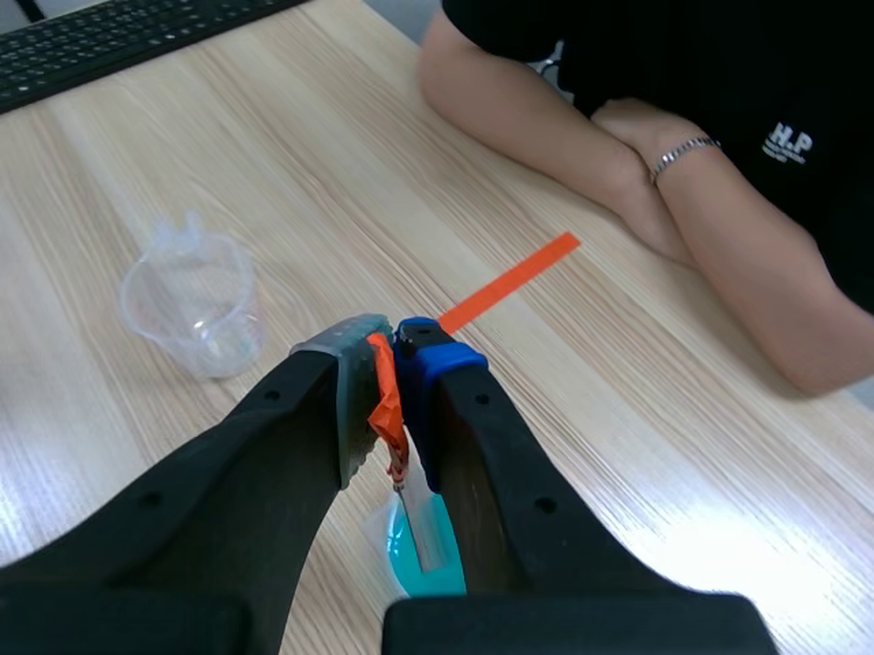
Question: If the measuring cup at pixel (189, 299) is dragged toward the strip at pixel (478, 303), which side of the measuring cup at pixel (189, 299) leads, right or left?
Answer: right

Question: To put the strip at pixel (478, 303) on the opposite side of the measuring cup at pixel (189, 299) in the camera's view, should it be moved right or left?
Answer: left

